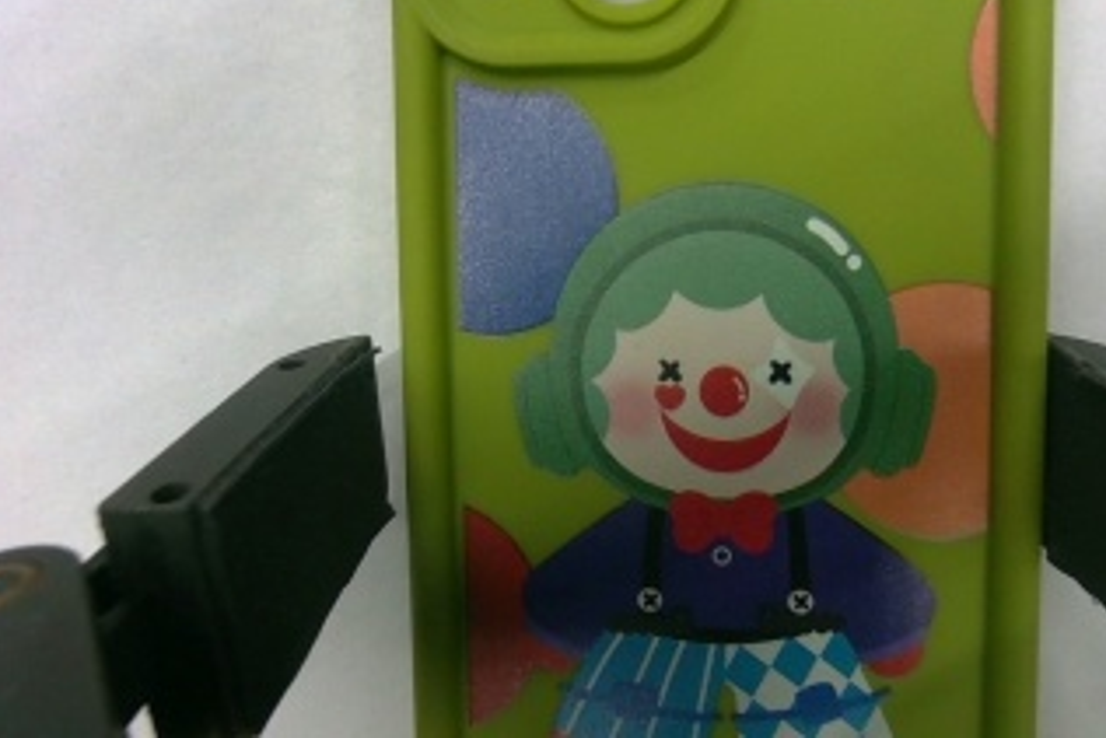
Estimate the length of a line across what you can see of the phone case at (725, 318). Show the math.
True size: about 6.8 cm
Edges: (404, 318), (1041, 318)
Size in pixels = 1041 - 404 = 637 px
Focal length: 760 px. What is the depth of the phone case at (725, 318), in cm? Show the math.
Distance = focal length * true size / size in pixels = 760 * 6.8 / 637 = 8.1 cm
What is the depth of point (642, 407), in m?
0.082
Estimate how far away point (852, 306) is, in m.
0.081
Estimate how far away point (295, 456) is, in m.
0.068
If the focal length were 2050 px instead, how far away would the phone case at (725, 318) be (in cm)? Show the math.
Distance = focal length * true size / size in pixels = 2050 * 6.8 / 637 = 21.9 cm
